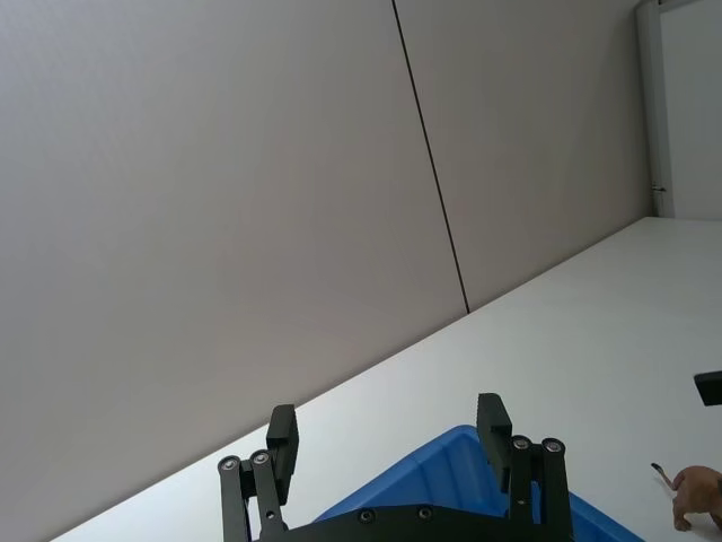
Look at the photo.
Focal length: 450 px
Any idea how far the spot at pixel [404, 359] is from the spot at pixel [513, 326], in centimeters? 15.2 cm
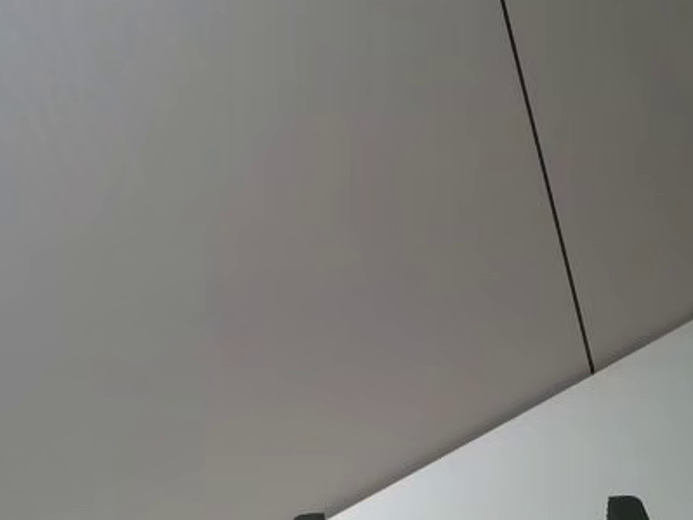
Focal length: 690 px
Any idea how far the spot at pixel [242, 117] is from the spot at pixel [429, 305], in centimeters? 20.8 cm
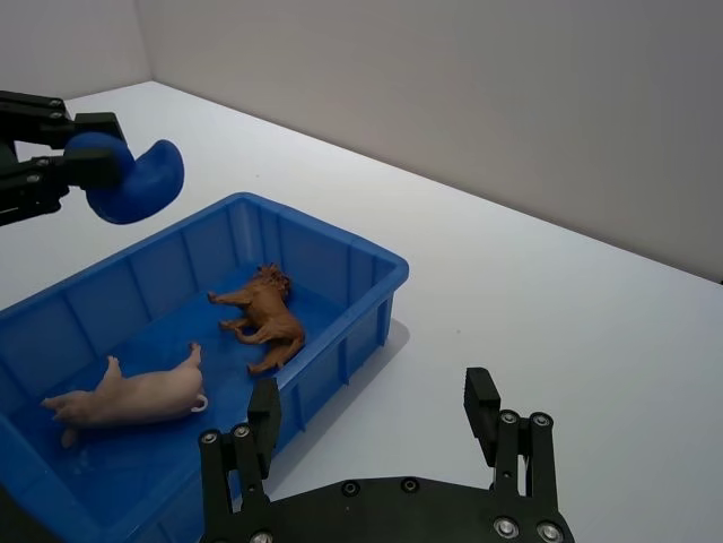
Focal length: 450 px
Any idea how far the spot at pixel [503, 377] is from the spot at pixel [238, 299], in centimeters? 21.0 cm
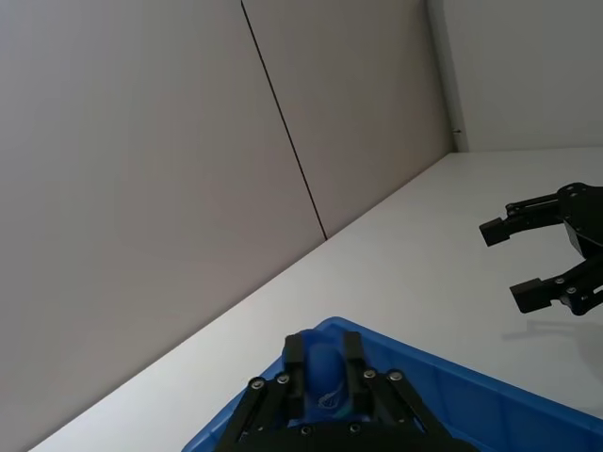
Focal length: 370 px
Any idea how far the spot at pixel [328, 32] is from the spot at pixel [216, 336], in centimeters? 54.1 cm
